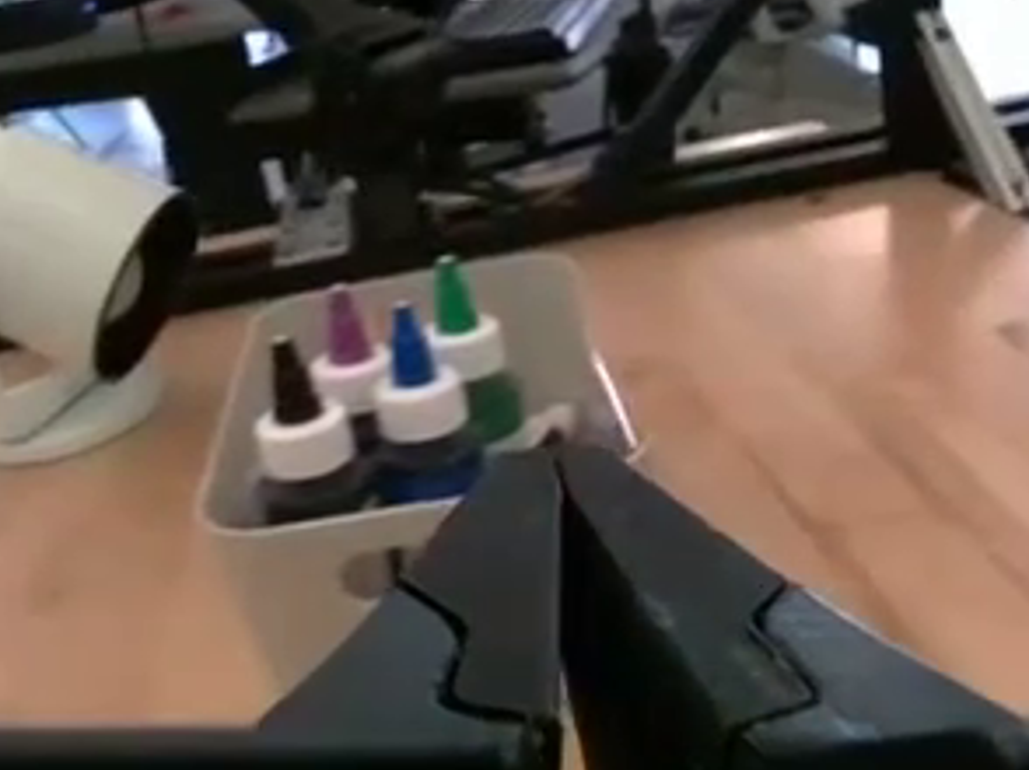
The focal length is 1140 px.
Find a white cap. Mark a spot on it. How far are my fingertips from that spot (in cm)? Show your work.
Where the fingertips would meet: pixel (541, 477), depth ≈ 11.0 cm
White cap: pixel (421, 411), depth ≈ 34.7 cm
Ahead = object depth - fingertip depth = 34.7 - 11.0 = 23.7 cm
Right of the fingertips ≈ -1.5 cm
Down from the fingertips ≈ 2.1 cm
Total distance = √(ahead² + right² + down²) = √(23.7² + (-1.5)² + 2.1²) = 23.8 cm
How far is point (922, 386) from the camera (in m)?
0.505
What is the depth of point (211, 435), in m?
0.592
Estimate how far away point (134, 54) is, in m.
1.231
